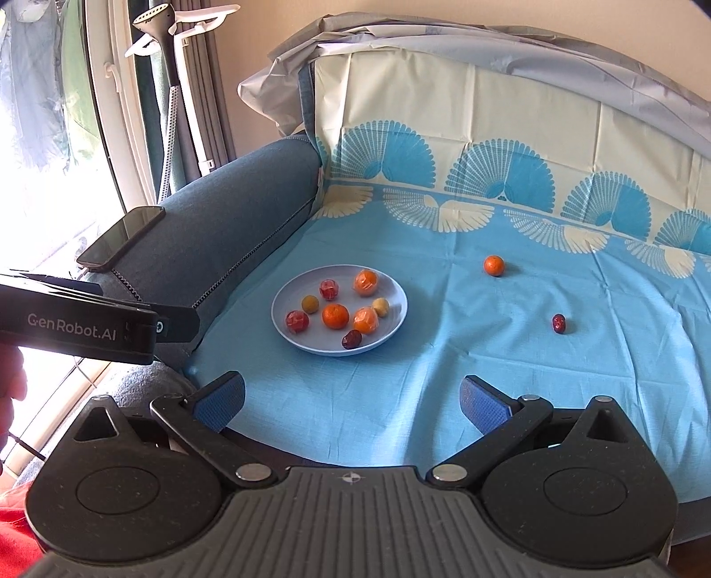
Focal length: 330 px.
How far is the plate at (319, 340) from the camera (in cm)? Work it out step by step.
Physical span: about 19.8 cm
Opposite edges: (271, 310), (406, 310)
Span in pixels = 406 - 271 = 135 px
Depth = focal length * physical span / span in pixels = 330 * 19.8 / 135 = 48.4 cm
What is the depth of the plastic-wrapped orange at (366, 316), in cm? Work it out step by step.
Physical span: about 3.8 cm
Opposite edges: (366, 307), (366, 334)
Span in pixels = 334 - 307 = 27 px
Depth = focal length * physical span / span in pixels = 330 * 3.8 / 27 = 46.4 cm
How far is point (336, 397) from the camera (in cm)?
38.7
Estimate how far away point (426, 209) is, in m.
0.753
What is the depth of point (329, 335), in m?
0.465
